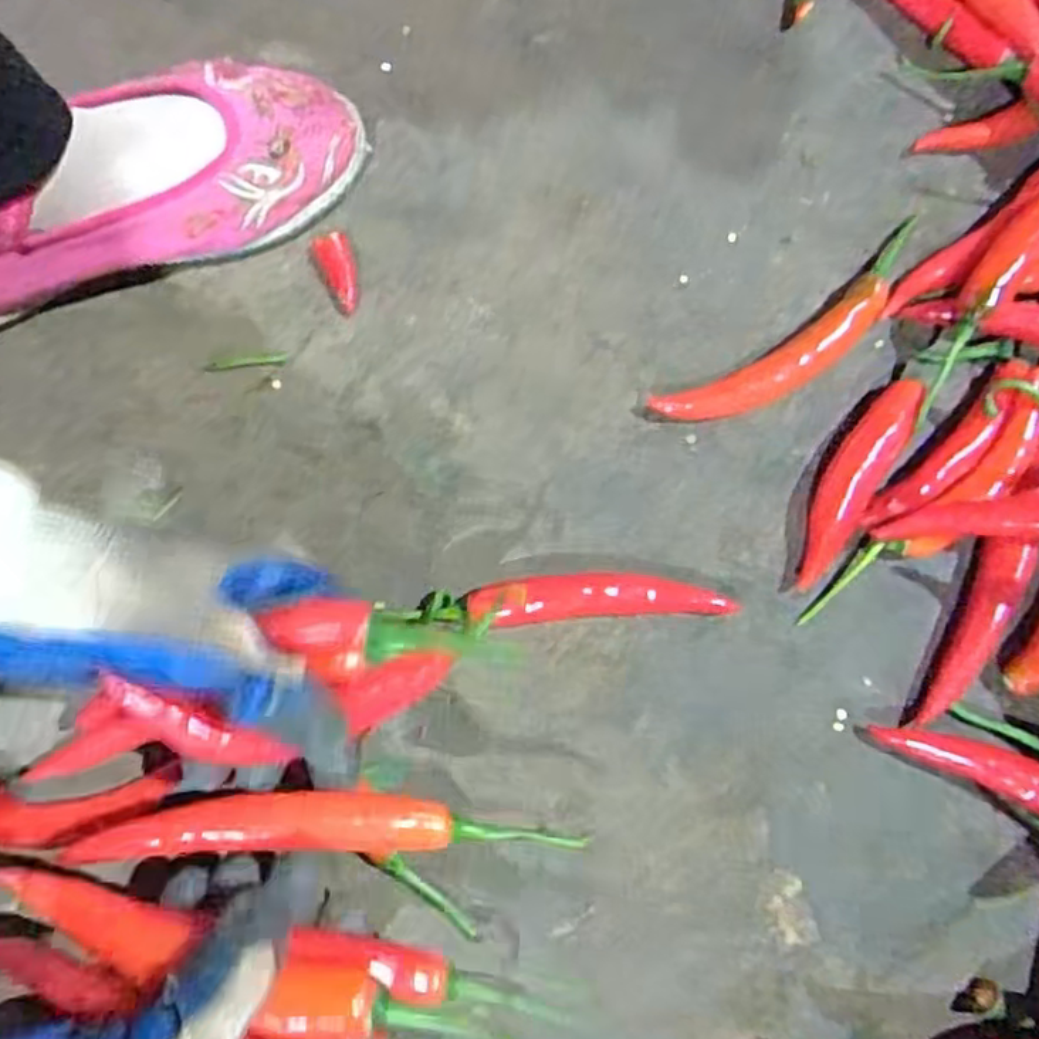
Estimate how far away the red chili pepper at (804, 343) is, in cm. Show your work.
Edges: (643, 412), (912, 225)
Physical size ~ 14.9 cm
Apparent size = sqrt((912 - 643)**2 + (412 - 225)**2) = 328 px
Focal length ~ 870 px
Distance from the camera = focal length * physical size / apparent size = 870 * 14.9 / 328 = 39.5 cm
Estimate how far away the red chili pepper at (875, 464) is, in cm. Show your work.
Edges: (960, 315), (796, 590)
Physical size ~ 14.0 cm
Apparent size = sqrt((960 - 796)**2 + (590 - 315)**2) = 320 px
Distance from the camera = focal length * physical size / apparent size = 870 * 14.0 / 320 = 38.1 cm
